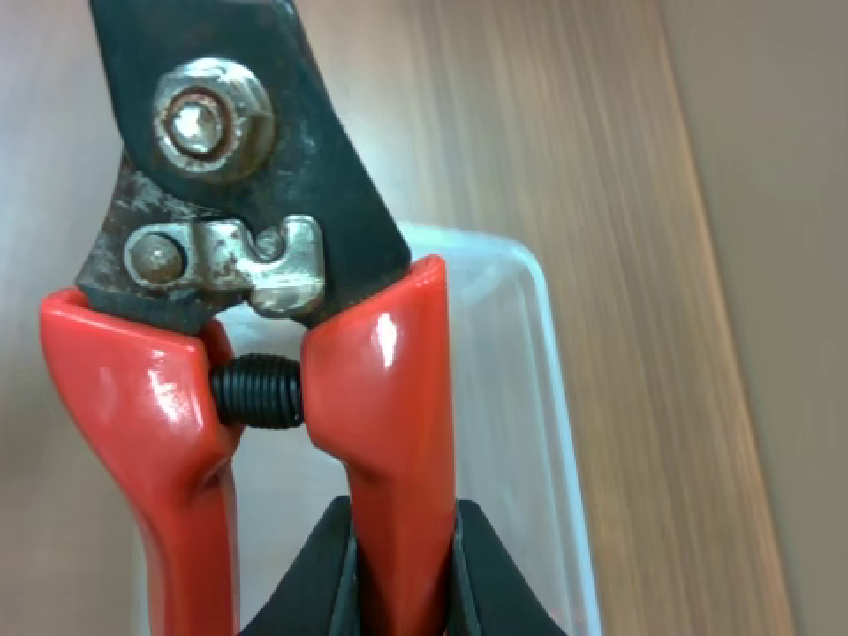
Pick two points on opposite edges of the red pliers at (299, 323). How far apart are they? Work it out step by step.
Actual size ≈ 4.9 cm
Opposite edges: (63, 395), (445, 279)
Size in the image = √((445 - 63)² + (395 - 279)²) = 399 px
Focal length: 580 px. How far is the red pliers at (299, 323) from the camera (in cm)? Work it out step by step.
Distance = focal length · actual size / size in the image = 580 · 4.9 / 399 = 7.1 cm
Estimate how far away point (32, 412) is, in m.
0.29
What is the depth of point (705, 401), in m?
0.45
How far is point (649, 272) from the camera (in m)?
0.47
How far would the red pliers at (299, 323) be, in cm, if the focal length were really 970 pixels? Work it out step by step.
Distance = focal length · actual size / size in the image = 970 · 4.9 / 399 = 11.9 cm
